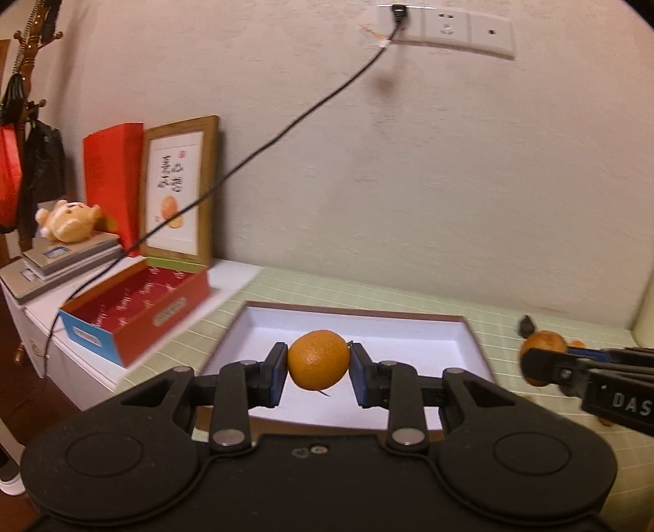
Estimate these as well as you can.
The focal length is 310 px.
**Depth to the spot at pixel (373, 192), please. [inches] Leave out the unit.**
22.1

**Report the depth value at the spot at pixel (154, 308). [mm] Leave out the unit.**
399

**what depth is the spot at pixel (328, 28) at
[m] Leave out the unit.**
0.453

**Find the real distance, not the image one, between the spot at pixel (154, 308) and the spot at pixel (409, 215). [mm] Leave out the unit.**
470

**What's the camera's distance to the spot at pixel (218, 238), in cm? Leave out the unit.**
72.4

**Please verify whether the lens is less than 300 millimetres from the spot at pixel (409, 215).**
No

